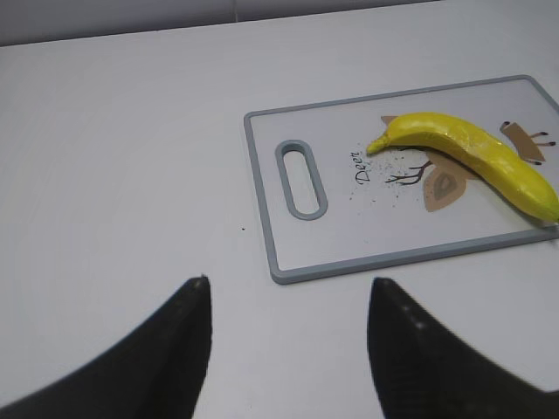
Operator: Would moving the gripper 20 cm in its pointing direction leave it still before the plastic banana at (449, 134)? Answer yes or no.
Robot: yes
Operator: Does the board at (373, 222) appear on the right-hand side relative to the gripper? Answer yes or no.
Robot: yes
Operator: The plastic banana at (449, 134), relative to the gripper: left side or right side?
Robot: right
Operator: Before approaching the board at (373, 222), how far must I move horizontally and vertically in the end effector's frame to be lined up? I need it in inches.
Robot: right by 3.2, then down by 3.4
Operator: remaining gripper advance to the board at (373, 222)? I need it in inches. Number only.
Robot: 10.0
